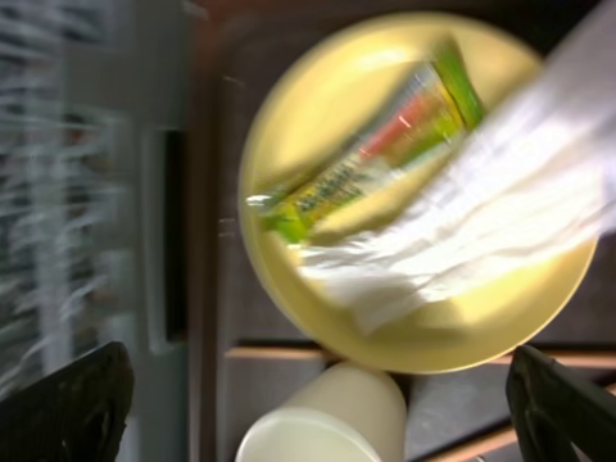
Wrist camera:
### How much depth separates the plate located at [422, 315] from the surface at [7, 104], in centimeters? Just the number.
12.4

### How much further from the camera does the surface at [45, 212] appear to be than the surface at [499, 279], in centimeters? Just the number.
14.2

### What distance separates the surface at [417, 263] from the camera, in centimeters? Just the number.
23.8

